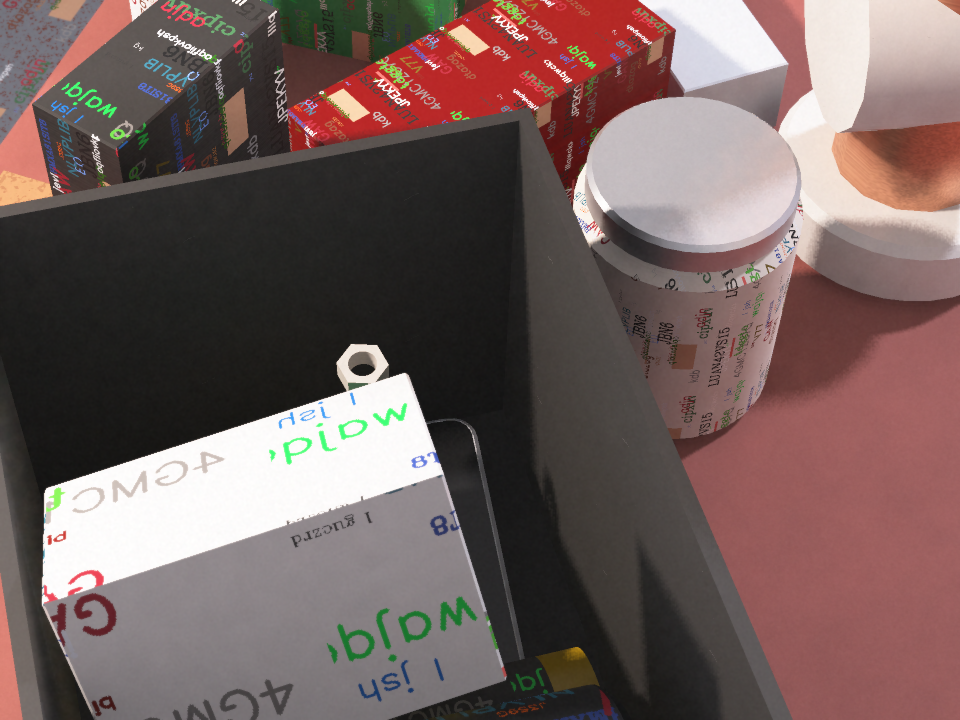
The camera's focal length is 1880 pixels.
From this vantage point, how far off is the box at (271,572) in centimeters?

51.3 centimeters.

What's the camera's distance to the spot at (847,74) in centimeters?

75.2 centimeters.

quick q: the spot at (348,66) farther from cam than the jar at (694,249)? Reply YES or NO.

YES.

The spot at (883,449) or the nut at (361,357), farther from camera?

The spot at (883,449).

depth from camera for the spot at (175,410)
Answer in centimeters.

71.8 centimeters.

